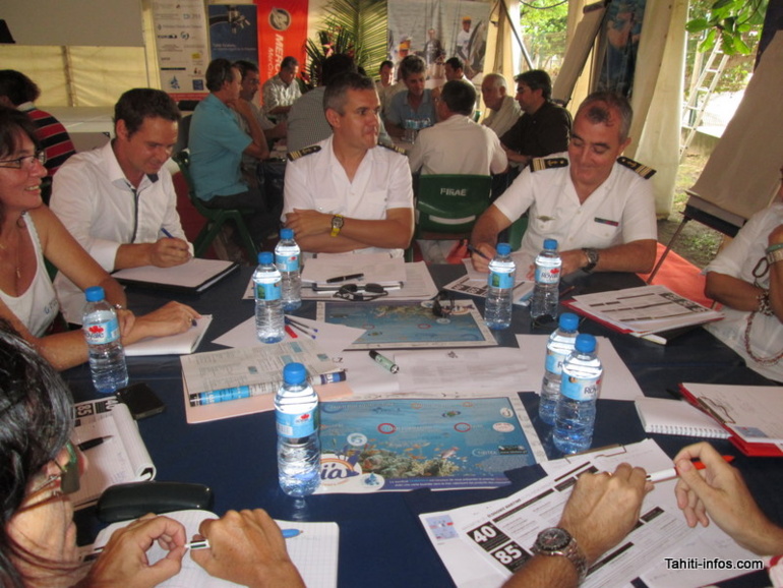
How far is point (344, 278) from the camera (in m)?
2.041
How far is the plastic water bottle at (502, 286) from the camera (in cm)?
185.5
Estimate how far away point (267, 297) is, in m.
1.668
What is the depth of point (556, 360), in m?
1.343
